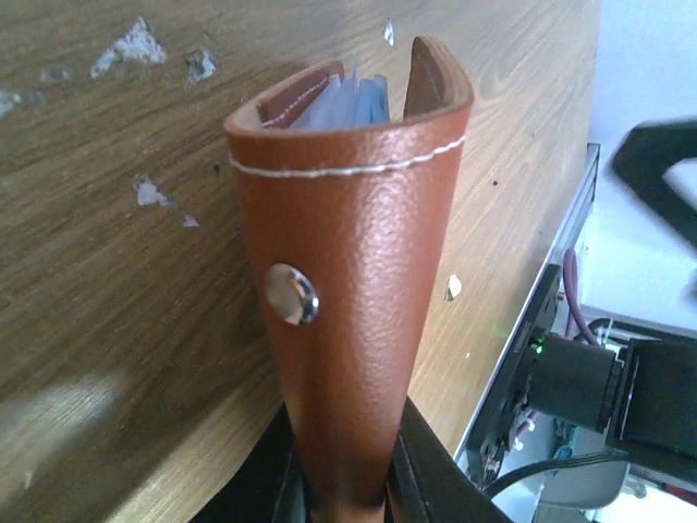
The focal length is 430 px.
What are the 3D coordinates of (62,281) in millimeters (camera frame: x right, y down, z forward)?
(-44, 2, 66)

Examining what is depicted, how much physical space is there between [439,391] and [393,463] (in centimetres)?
16.4

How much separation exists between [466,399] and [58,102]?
25.6cm

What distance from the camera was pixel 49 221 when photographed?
0.063 metres

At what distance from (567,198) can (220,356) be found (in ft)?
1.353

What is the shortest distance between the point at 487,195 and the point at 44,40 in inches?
7.77

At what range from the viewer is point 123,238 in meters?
0.072

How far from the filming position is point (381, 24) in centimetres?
11.9

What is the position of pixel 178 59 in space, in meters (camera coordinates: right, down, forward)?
(-0.029, -0.036, 0.074)

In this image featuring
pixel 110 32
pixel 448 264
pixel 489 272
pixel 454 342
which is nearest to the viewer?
pixel 110 32

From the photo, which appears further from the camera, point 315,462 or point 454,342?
point 454,342

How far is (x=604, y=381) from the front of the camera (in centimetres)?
29.7

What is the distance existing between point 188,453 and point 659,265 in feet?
2.103

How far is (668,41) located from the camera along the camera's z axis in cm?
38.5

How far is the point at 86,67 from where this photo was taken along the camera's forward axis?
63mm

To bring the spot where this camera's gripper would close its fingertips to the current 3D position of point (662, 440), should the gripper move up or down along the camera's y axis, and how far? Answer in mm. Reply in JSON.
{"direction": "down", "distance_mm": 73}

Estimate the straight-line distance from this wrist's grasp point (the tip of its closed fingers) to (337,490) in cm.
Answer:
3.9

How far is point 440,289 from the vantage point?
7.56 inches

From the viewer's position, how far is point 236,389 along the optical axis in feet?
0.331

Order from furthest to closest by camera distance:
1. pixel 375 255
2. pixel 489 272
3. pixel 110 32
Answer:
pixel 489 272 → pixel 110 32 → pixel 375 255

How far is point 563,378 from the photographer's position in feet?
1.022

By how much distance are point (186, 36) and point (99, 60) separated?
0.054 feet

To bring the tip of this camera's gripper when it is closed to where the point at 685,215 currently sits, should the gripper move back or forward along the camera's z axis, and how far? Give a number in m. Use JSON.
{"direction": "forward", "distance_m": 0.025}

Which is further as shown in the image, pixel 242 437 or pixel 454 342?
pixel 454 342

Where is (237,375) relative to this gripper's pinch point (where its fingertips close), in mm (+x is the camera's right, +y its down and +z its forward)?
(-26, -9, 5)

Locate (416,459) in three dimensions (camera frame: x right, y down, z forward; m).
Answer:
(0.010, 0.028, 0.061)

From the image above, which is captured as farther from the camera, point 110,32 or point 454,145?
point 110,32
